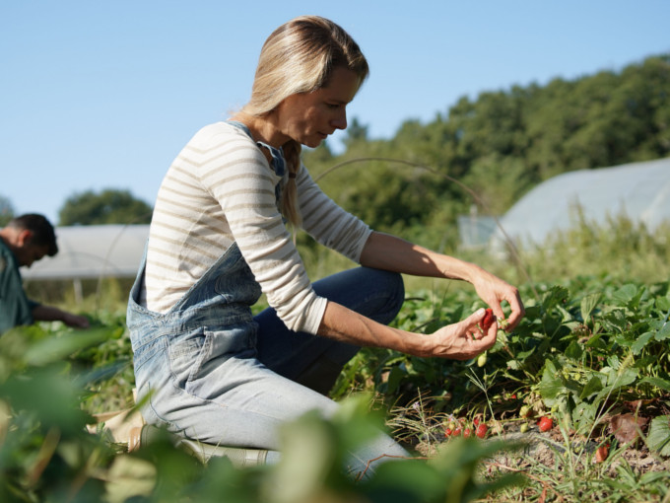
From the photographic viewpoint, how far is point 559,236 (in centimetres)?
730

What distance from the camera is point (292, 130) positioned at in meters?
1.54

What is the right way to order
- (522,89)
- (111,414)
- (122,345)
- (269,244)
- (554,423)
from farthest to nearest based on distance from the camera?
(522,89) → (122,345) → (111,414) → (554,423) → (269,244)

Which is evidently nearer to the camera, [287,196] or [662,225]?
[287,196]

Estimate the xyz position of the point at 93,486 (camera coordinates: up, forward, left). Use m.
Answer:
(-0.18, 0.50, 0.19)

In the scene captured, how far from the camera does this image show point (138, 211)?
4602 cm

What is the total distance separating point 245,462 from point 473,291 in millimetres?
2843

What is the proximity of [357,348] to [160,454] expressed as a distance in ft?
4.68

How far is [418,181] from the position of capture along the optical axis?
71.0ft

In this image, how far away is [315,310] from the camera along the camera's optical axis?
137cm

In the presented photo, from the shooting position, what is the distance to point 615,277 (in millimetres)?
3449

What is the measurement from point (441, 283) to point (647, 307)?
12.9 ft

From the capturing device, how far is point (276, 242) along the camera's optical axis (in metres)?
1.37

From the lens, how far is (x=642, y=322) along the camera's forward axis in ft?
5.08

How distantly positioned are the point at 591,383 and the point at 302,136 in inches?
33.9

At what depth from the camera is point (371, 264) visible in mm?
1898

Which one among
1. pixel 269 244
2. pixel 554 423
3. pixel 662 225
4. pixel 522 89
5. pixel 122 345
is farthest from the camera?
pixel 522 89

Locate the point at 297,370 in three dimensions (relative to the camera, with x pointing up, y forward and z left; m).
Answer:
(-0.32, 1.75, 0.10)

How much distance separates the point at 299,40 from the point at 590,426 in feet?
3.54

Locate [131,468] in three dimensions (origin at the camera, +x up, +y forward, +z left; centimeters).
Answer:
(-18, 52, 16)

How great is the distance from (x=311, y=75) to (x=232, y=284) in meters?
0.51

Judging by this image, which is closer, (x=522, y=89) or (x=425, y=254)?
(x=425, y=254)

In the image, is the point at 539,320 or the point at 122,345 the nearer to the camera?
the point at 539,320
